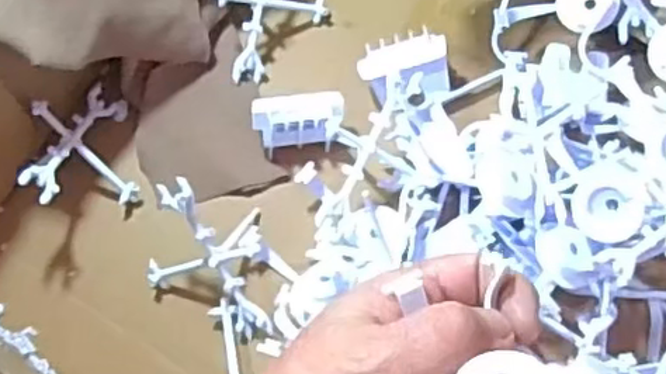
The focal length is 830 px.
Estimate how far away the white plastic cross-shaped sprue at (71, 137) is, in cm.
54.3
